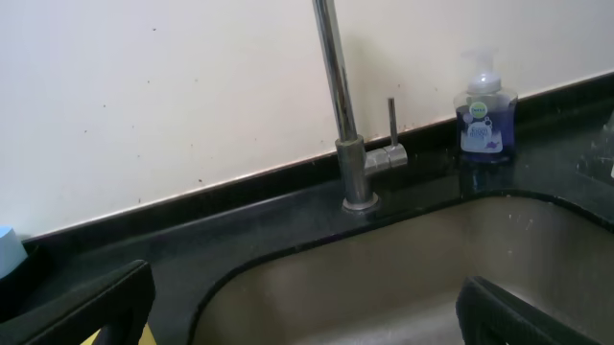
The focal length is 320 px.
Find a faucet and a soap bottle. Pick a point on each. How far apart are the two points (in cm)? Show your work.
Faucet: pixel (361, 164), depth ≈ 42.1 cm
Soap bottle: pixel (484, 104), depth ≈ 46.8 cm
Gap in the image plane ≈ 21.5 cm
Depth gap = 46.8 - 42.1 = 4.7 cm
Total distance = √(gap in the image plane² + depth gap²) = √(21.5² + 4.7²) = 22.0 cm
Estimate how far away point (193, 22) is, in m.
0.43
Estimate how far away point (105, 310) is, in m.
0.07
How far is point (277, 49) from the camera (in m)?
0.46
